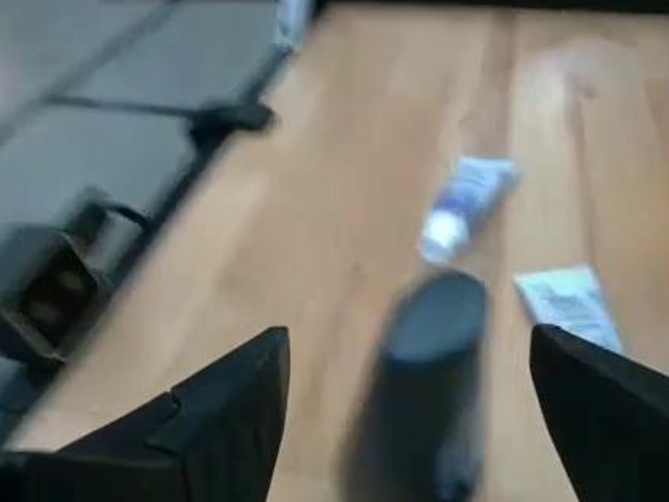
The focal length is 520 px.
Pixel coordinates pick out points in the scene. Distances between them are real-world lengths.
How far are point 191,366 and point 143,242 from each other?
9.1 centimetres

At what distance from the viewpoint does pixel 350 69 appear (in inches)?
16.28

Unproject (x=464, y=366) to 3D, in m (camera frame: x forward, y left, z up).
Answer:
(0.101, -0.026, -0.023)

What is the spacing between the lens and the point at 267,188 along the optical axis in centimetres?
31.3

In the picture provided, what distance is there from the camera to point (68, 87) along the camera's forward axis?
2.187 meters

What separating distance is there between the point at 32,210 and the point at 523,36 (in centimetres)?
162.3

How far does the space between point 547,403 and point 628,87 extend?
35.3 centimetres

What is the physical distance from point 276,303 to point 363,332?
0.045 metres

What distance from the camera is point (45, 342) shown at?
0.710 feet

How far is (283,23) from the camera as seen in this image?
457 mm

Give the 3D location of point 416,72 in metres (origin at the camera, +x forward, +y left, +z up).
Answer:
(0.404, -0.064, 0.139)

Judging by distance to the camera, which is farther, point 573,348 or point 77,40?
point 77,40

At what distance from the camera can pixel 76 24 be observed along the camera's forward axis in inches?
107.09

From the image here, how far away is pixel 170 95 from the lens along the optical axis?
2.095 m

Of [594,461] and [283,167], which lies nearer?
[594,461]

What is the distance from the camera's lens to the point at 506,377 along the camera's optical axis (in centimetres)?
21.0

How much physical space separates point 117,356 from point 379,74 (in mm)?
285

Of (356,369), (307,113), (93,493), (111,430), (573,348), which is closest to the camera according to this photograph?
(93,493)

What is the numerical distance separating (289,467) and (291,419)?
0.064 feet

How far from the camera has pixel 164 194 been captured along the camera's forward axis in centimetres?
31.6

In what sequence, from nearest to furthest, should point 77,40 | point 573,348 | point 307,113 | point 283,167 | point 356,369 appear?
point 573,348 → point 356,369 → point 283,167 → point 307,113 → point 77,40

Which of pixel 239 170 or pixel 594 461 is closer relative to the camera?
pixel 594 461

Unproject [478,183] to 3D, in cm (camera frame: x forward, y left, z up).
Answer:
(27.8, -7.8, 3.7)
